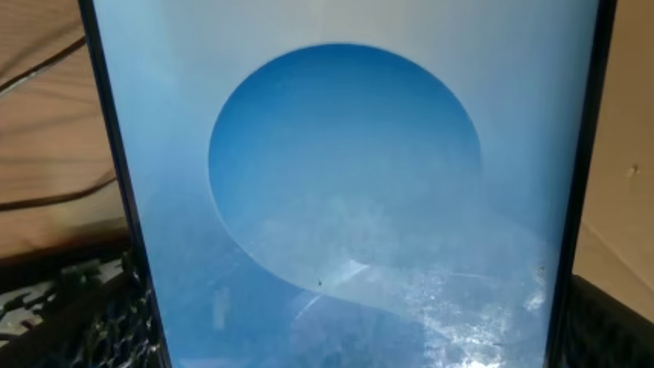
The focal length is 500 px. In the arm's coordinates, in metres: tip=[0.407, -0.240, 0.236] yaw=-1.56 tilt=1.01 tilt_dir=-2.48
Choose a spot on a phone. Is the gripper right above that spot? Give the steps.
Phone: at (343, 141)
Where the gripper would land: (349, 301)
Gap right in the image ≈ 0.015 m
Gap up in the image ≈ 0.026 m
Image right, in the arm's axes = (cos(yaw), sin(yaw)) = (cos(-1.56), sin(-1.56)) = (0.011, -1.000)
Image up, in the arm's axes = (-sin(yaw), cos(yaw)) = (1.000, 0.011)
Move = gap right × image right + gap up × image up = 0.015 × (0.011, -1.000) + 0.026 × (1.000, 0.011) = (0.026, -0.015) m
New position = tip + move = (0.407, -0.240) + (0.026, -0.015) = (0.433, -0.255) m
Distance to move = √(0.026² + (-0.015)²) = 0.030 m
Lined up (within 0.02 m)? 0.030 ≥ 0.02, so no
